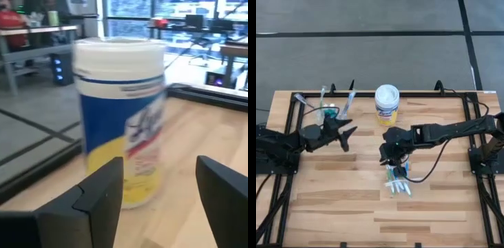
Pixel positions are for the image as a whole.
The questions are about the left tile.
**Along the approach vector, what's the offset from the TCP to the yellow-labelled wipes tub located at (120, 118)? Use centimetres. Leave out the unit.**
13.1

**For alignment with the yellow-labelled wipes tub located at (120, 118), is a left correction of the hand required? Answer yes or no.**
yes

